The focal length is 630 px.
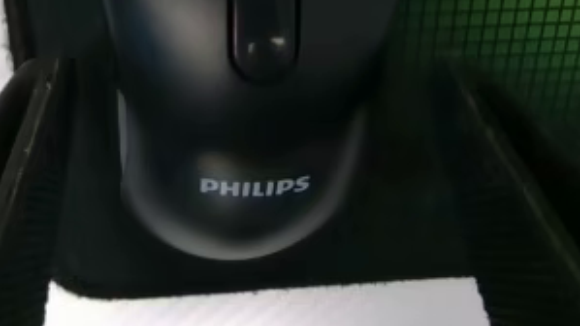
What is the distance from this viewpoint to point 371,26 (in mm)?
106

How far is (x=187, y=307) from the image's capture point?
0.173 m

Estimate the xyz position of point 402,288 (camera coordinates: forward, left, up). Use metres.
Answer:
(0.185, -0.030, -0.034)

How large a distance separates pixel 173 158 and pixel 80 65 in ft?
0.133

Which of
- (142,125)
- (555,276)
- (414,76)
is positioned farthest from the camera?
(414,76)

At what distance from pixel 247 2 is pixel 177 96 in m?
0.020

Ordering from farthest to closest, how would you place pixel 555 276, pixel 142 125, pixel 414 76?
pixel 414 76 > pixel 142 125 > pixel 555 276

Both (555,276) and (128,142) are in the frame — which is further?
(128,142)

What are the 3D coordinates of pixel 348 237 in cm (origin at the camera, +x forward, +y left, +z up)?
(17.1, -1.5, -1.9)

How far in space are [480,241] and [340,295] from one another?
79 mm

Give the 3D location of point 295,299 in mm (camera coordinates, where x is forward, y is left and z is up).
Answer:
(179, -1, -37)

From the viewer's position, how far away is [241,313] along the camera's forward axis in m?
0.178

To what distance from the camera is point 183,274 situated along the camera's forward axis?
167 millimetres

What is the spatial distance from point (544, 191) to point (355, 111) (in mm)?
32

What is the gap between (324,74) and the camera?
0.106m

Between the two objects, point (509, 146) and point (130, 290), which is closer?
point (509, 146)

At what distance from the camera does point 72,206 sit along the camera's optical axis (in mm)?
151

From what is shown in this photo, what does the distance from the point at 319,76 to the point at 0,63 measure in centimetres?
7.3

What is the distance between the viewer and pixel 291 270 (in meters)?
0.173

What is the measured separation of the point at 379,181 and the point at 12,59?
0.094 m

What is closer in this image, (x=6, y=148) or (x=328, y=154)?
(x=6, y=148)

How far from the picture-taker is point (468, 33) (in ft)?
0.491

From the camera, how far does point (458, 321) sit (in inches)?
7.65
